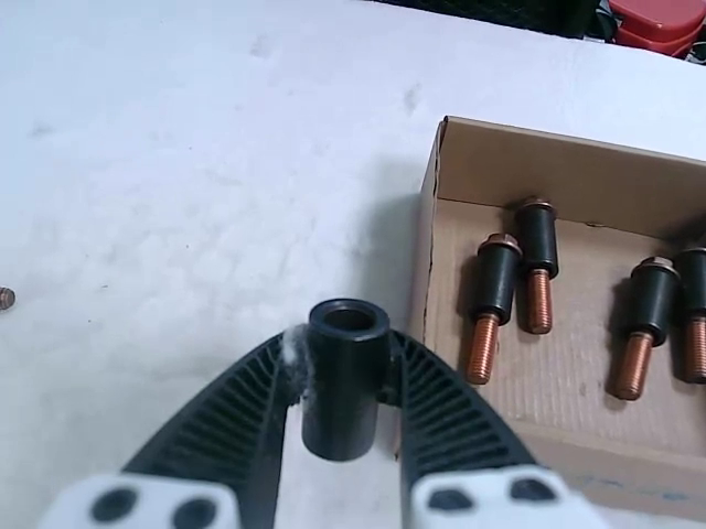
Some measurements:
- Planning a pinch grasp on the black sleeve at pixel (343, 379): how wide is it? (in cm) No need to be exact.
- It measures about 2 cm.
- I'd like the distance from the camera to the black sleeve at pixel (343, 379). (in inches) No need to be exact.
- Approximately 5 in.
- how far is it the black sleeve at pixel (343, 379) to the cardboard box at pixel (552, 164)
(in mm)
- Close to 171 mm.
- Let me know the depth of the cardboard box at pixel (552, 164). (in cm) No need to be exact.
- Approximately 24 cm.
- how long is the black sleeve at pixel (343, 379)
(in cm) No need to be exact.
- About 4 cm.
